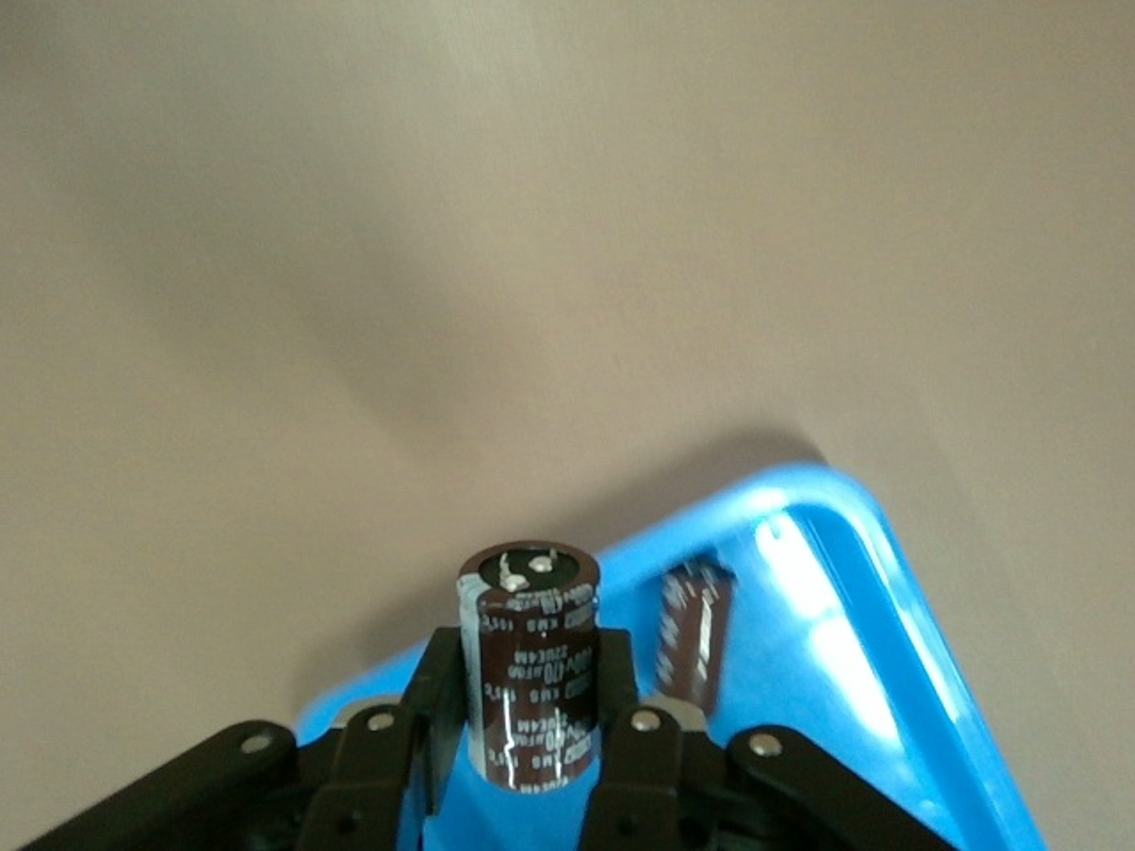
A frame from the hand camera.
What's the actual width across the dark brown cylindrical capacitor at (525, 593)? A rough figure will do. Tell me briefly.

1 in wide.

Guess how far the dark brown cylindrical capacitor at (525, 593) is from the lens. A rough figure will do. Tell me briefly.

Maybe 5 in.

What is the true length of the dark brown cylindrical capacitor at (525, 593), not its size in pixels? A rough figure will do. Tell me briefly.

Looks like 2 in.

